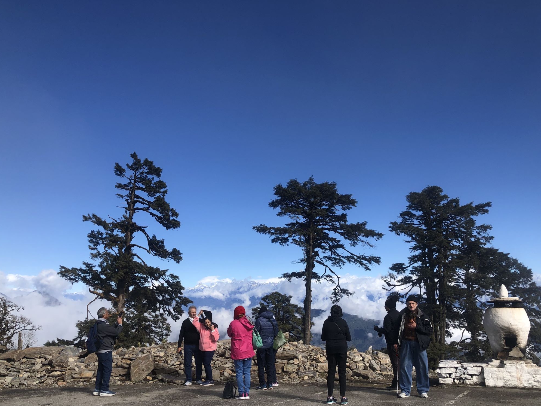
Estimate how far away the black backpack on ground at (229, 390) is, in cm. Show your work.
Edge pixels: (229, 380), (229, 398)
Physical size ≈ 36.3 cm
Apparent size = 398 − 380 = 18 px
Focal length ≈ 360 px
Depth = focal length × physical size ÷ apparent size = 360 × 36.3 ÷ 18 = 726.0 cm
